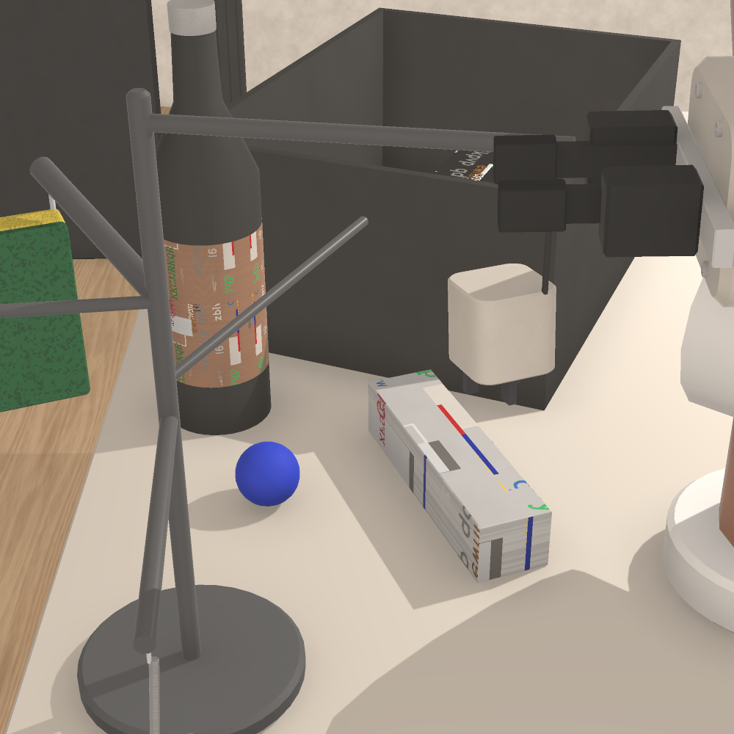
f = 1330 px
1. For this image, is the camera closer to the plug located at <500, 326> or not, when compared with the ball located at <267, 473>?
yes
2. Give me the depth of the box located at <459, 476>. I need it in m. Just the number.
0.835
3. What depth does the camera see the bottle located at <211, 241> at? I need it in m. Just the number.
0.880
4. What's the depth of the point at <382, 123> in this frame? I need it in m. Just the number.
1.367
